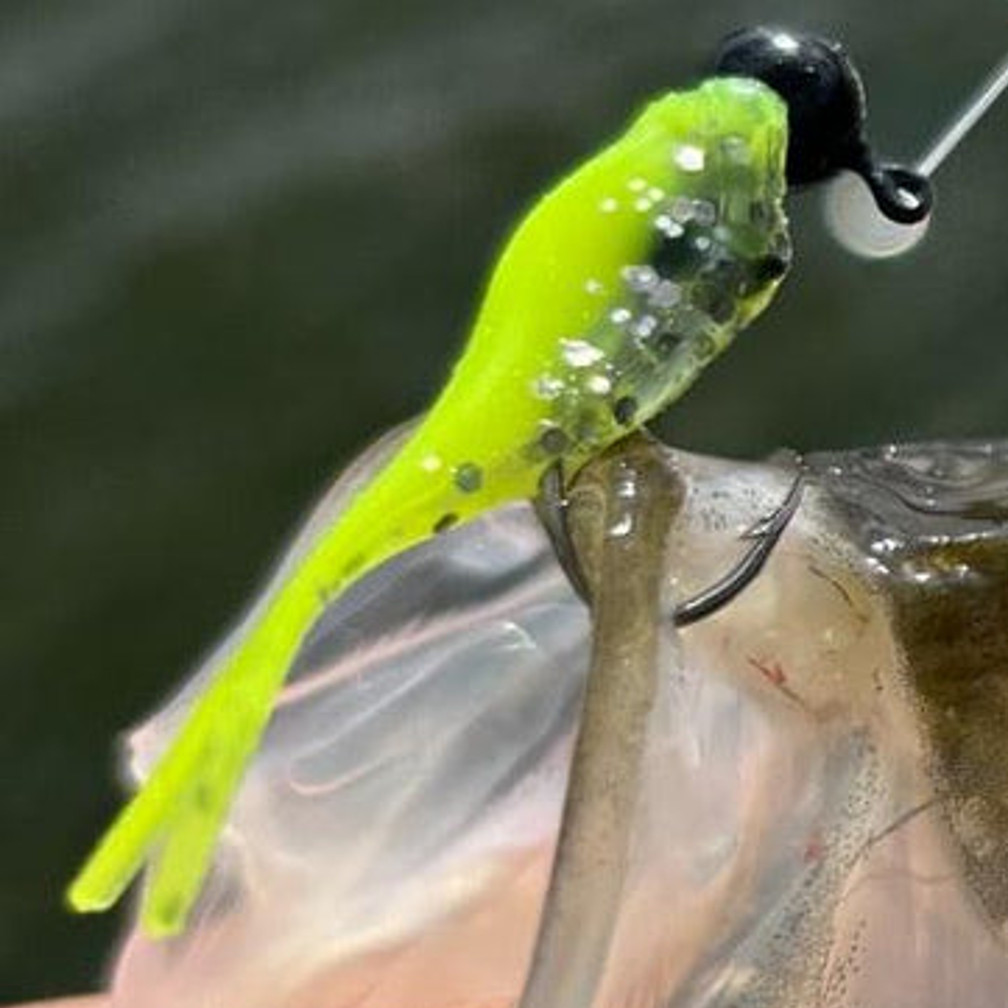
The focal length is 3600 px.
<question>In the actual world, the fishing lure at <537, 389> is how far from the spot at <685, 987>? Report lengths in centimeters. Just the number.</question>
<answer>2.4</answer>
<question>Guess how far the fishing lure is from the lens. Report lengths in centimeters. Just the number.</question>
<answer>14.2</answer>
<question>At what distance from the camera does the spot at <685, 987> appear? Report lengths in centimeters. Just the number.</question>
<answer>13.9</answer>
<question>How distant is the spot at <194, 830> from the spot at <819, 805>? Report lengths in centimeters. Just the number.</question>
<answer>2.4</answer>
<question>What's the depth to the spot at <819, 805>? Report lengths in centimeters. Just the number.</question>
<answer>14.0</answer>
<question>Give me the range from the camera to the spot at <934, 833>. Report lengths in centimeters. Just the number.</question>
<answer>14.0</answer>
